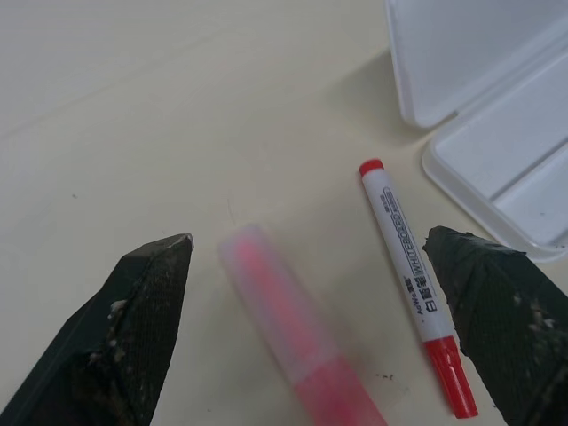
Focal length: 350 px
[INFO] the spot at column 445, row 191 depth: 189 mm
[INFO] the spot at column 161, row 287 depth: 78 mm
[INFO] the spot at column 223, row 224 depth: 194 mm
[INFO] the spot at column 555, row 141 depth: 194 mm
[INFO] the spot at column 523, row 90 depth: 208 mm
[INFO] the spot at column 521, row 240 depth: 171 mm
